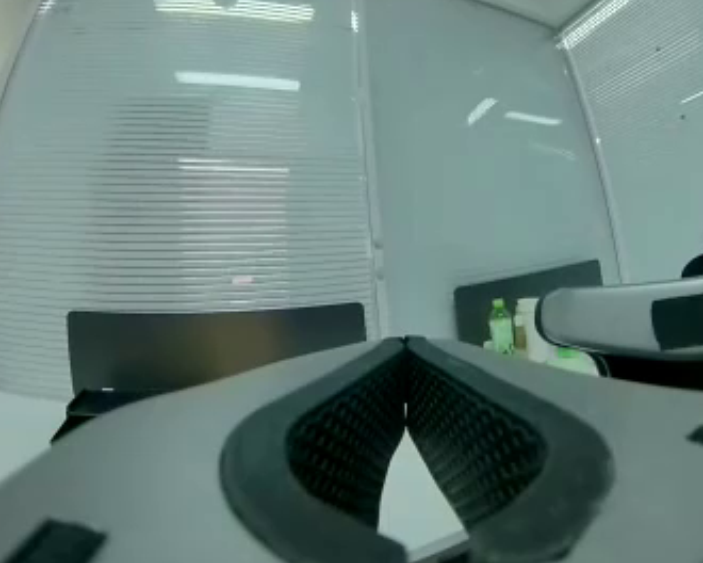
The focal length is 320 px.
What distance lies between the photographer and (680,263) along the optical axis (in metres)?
1.022

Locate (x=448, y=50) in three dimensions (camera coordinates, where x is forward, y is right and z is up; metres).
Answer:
(1.055, 0.393, 0.947)

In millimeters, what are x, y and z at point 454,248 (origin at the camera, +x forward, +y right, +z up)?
(1054, 348, 102)

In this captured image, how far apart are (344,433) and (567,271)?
1.383 m

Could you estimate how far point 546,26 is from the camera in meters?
1.234

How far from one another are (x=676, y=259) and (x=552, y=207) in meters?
0.656

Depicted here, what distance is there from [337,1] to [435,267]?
3.600 feet

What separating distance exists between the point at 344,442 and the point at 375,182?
3.157ft

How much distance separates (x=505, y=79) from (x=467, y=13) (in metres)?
0.393

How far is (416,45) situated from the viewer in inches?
39.99

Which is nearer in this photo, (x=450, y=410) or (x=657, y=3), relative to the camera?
(x=450, y=410)

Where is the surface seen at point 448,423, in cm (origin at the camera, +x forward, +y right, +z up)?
(9.1, 2.6, -4.2)

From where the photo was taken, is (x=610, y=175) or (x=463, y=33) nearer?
(x=463, y=33)

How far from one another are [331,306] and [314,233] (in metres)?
0.213

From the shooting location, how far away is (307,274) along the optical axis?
3.073ft

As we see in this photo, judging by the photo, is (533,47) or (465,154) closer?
(465,154)

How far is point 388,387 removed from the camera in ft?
0.340

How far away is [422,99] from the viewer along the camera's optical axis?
40.24 inches

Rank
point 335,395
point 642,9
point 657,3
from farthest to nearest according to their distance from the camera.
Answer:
point 642,9, point 657,3, point 335,395

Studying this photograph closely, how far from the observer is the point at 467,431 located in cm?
8.2

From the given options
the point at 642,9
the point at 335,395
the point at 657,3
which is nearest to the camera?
the point at 335,395

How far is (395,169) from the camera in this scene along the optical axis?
0.994 metres

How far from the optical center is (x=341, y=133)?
0.956 metres
